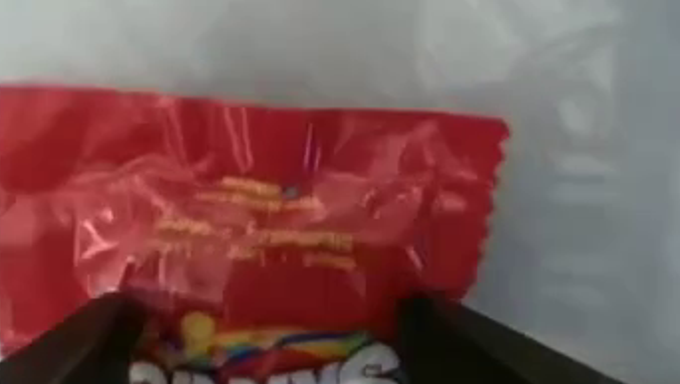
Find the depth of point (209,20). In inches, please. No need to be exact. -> Around 4 in.
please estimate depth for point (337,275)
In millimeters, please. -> It's about 104 mm away.
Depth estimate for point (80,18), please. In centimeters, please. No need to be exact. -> I'd estimate 10 cm.
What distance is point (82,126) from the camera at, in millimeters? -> 99 mm or so.
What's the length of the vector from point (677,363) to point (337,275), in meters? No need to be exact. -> Roughly 0.06 m in a straight line.
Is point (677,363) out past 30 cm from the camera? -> no
